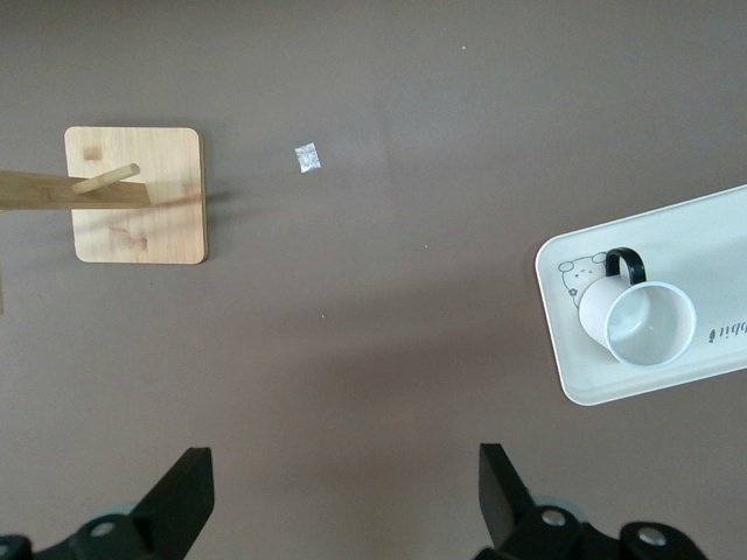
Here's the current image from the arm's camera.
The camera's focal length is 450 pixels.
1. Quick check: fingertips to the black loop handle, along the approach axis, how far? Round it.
32 cm.
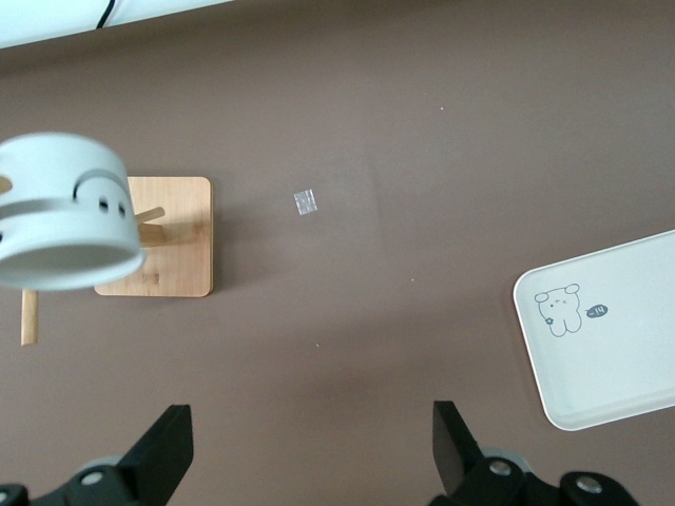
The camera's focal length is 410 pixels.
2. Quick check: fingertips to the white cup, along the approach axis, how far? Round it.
10 cm.
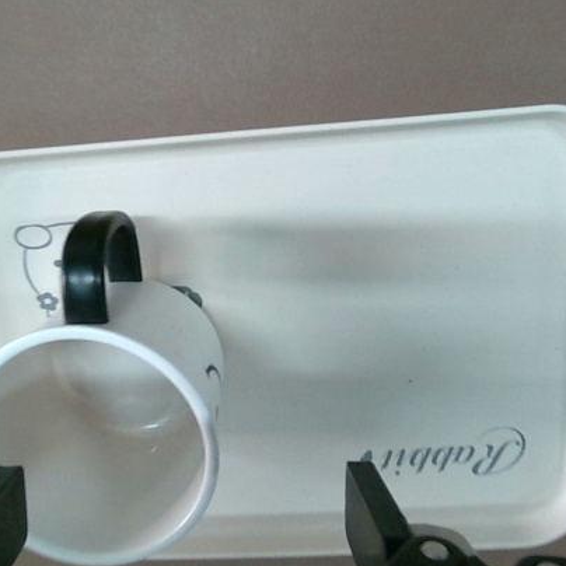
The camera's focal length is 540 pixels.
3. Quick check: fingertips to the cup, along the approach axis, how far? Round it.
11 cm.
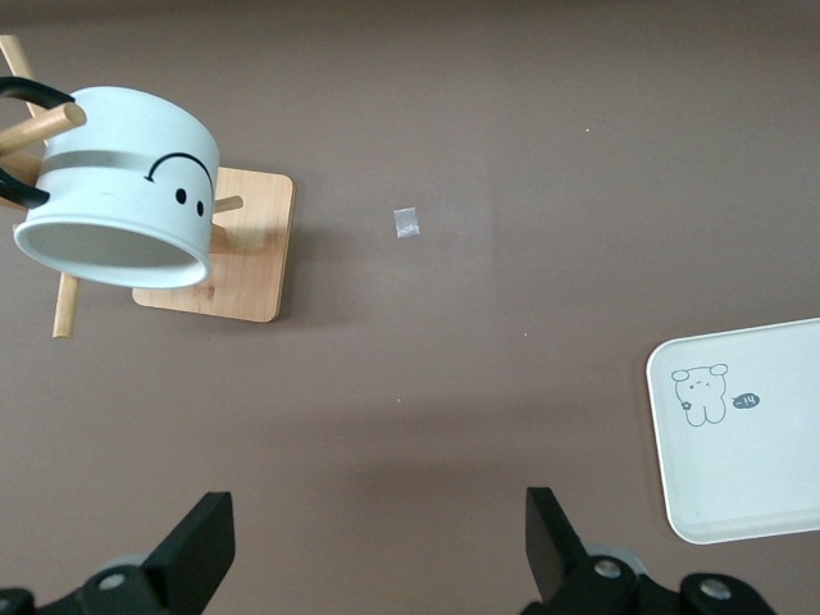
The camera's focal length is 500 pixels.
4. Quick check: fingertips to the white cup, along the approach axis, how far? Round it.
10 cm.
